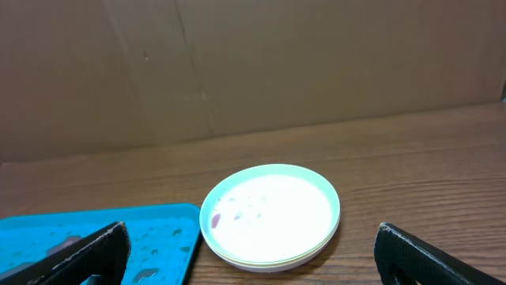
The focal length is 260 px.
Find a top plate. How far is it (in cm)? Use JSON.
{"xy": [271, 209], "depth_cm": 36.2}
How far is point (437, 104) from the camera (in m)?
0.571
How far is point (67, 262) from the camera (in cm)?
6.5
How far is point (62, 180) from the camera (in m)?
0.595
